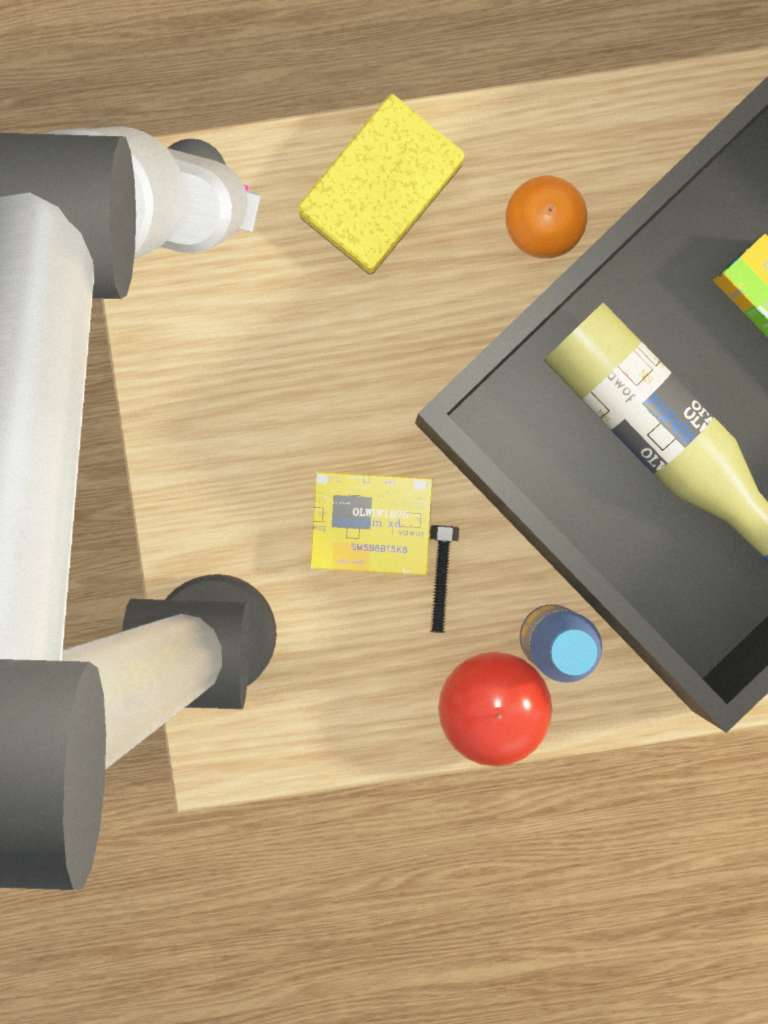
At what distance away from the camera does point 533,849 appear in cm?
189.1

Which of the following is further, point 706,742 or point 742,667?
point 706,742

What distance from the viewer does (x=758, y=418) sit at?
120.5 centimetres

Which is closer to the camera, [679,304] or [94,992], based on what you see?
[679,304]

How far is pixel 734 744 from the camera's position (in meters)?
1.891

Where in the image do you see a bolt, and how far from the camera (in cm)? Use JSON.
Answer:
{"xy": [442, 571], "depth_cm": 119.5}

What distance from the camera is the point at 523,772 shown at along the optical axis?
1891 millimetres

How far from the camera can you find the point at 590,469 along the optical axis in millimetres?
1205

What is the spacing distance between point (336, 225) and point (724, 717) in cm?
44.5

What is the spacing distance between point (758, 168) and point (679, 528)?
27.6 centimetres

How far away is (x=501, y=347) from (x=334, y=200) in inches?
7.28

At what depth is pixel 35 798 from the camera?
17.63 inches

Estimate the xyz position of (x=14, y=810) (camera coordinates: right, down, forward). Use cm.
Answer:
(-10.3, 8.3, 44.8)

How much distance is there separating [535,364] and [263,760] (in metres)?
0.360

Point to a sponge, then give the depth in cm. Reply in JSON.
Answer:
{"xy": [380, 184], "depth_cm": 117.5}

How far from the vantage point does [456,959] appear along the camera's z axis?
74.42 inches

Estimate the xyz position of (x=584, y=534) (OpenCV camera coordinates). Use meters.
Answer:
(0.150, 0.017, 1.205)

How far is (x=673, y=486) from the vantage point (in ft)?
3.816

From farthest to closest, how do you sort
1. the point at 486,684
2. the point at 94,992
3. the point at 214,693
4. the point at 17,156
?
the point at 94,992 → the point at 486,684 → the point at 214,693 → the point at 17,156
